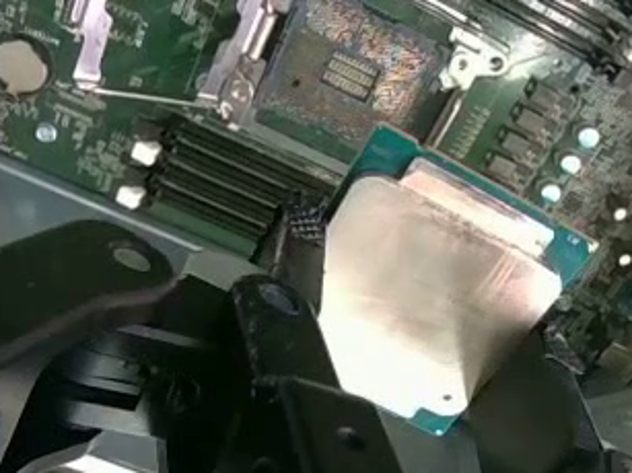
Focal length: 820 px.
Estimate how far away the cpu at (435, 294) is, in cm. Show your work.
Physical size ≈ 4.1 cm
Edges: (324, 233), (517, 339)
Apparent size = √((517 - 324)² + (339 - 233)²) = 220 px
Depth = focal length · physical size / apparent size = 820 · 4.1 / 220 = 15.3 cm
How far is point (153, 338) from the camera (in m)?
0.102
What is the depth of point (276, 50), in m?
0.300
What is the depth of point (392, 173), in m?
0.140
